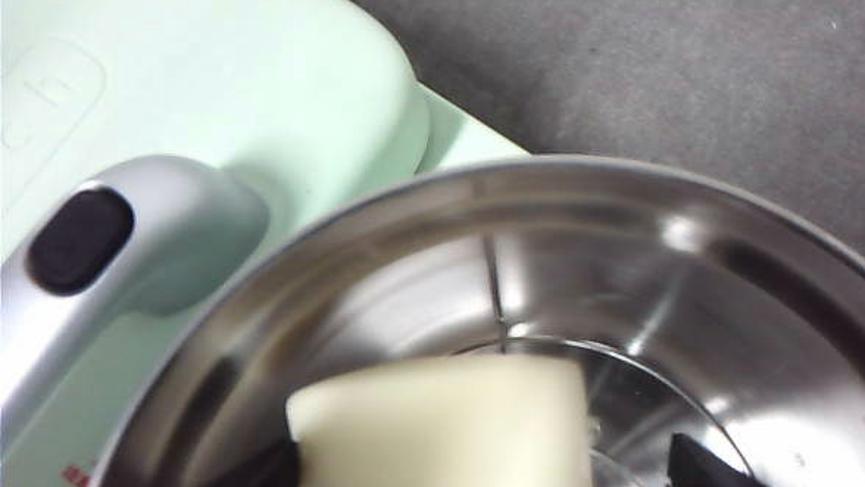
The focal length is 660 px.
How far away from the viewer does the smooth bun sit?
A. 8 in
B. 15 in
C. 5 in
C
